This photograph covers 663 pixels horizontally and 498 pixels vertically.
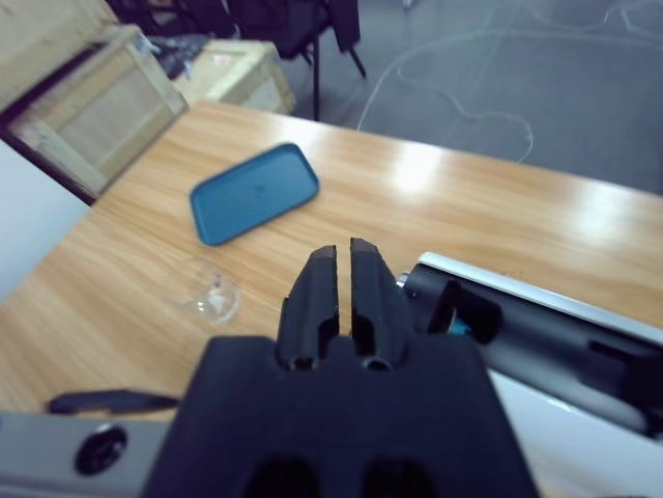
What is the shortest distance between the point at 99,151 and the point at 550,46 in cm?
241.8

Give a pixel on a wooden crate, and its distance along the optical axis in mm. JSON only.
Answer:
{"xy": [93, 103], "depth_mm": 773}

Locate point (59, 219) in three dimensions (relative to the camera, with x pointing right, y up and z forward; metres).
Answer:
(-0.612, 0.096, 0.661)

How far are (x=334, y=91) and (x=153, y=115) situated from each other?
1.371 meters

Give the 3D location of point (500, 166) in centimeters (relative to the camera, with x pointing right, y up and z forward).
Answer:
(26.3, 15.8, 50.2)

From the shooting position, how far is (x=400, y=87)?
1897 millimetres

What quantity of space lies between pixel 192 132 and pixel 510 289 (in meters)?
0.773

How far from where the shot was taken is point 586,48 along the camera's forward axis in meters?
1.772

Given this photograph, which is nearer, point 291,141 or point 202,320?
point 202,320

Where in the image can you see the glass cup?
[212,299]

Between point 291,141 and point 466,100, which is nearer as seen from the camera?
point 291,141

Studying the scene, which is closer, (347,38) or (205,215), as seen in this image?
(205,215)

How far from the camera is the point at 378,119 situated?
5.864 ft

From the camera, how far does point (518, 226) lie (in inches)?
17.49

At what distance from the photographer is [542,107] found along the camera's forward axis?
5.248 ft

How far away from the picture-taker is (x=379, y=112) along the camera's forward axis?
1.818m

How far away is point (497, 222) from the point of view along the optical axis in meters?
0.454

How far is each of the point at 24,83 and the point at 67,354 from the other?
0.606m

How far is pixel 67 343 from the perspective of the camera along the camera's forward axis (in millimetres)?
500
